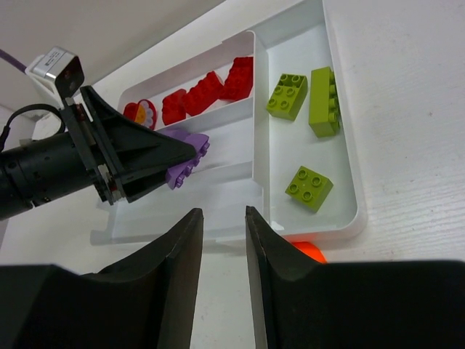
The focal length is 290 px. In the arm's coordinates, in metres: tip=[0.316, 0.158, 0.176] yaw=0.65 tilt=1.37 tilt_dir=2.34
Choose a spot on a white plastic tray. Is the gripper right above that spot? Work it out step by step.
White plastic tray: at (257, 152)
Spot straight below the gripper: (317, 259)
Error right in the image ≈ -0.037 m
Error up in the image ≈ 0.108 m
Image right, in the arm's axes = (cos(yaw), sin(yaw)) = (cos(0.65), sin(0.65)) = (0.796, 0.605)
Image up, in the arm's axes = (-sin(yaw), cos(yaw)) = (-0.605, 0.796)
Move = error right × image right + error up × image up = -0.037 × (0.796, 0.605) + 0.108 × (-0.605, 0.796) = (-0.095, 0.064) m
Target = tip + move = (0.316, 0.158) + (-0.095, 0.064) = (0.221, 0.222) m
Distance to move = √((-0.095)² + 0.064²) = 0.115 m
Lined up (within 0.02 m)? 0.115 ≥ 0.02, so no
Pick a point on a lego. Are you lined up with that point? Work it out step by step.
Lego: at (288, 97)
Spot straight below the gripper: (317, 259)
Error right in the image ≈ 0.000 m
Error up in the image ≈ 0.171 m
Image right, in the arm's axes = (cos(yaw), sin(yaw)) = (cos(0.65), sin(0.65)) = (0.796, 0.605)
Image up, in the arm's axes = (-sin(yaw), cos(yaw)) = (-0.605, 0.796)
Move = error right × image right + error up × image up = 0.000 × (0.796, 0.605) + 0.171 × (-0.605, 0.796) = (-0.103, 0.136) m
Target = tip + move = (0.316, 0.158) + (-0.103, 0.136) = (0.213, 0.294) m
Distance to move = √((-0.103)² + 0.136²) = 0.171 m
Lined up (within 0.02 m)? 0.171 ≥ 0.02, so no
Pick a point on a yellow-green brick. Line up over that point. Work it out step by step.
Yellow-green brick: at (323, 121)
Spot straight below the gripper: (317, 259)
Error right in the image ≈ 0.035 m
Error up in the image ≈ 0.119 m
Image right, in the arm's axes = (cos(yaw), sin(yaw)) = (cos(0.65), sin(0.65)) = (0.796, 0.605)
Image up, in the arm's axes = (-sin(yaw), cos(yaw)) = (-0.605, 0.796)
Move = error right × image right + error up × image up = 0.035 × (0.796, 0.605) + 0.119 × (-0.605, 0.796) = (-0.044, 0.116) m
Target = tip + move = (0.316, 0.158) + (-0.044, 0.116) = (0.272, 0.274) m
Distance to move = √((-0.044)² + 0.116²) = 0.124 m
Lined up before the move (within 0.02 m)? 0.124 ≥ 0.02, so no
